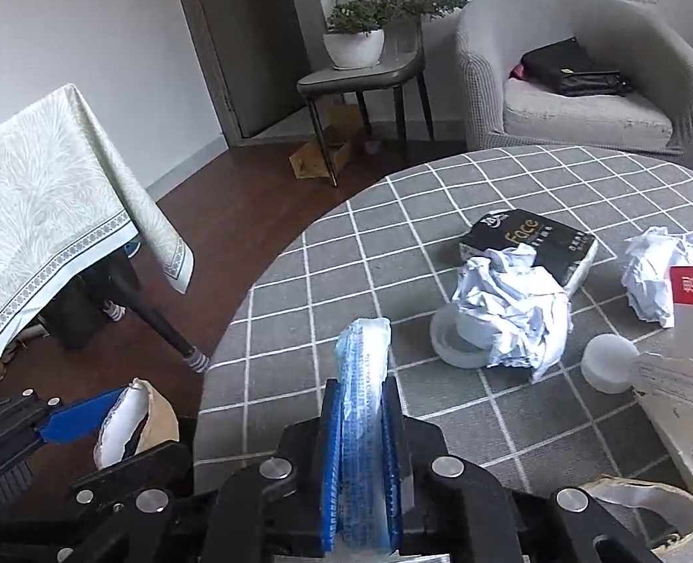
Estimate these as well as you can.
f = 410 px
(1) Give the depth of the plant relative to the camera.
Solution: 109.5 cm
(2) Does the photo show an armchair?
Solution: Yes
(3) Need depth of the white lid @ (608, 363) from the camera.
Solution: 16.1 cm
